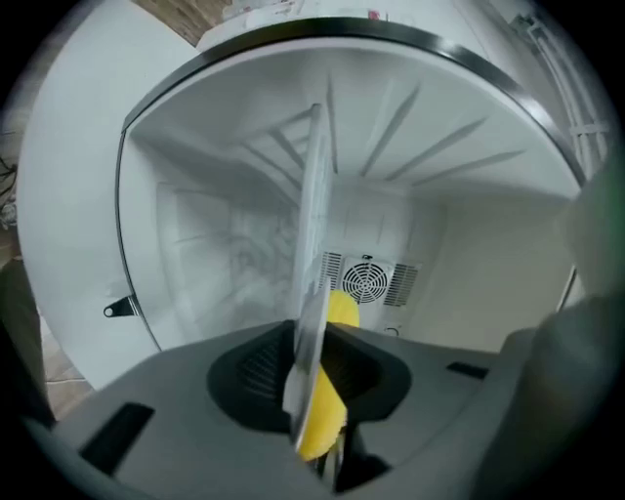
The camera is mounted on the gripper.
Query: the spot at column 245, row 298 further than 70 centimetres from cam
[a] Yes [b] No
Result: [b]
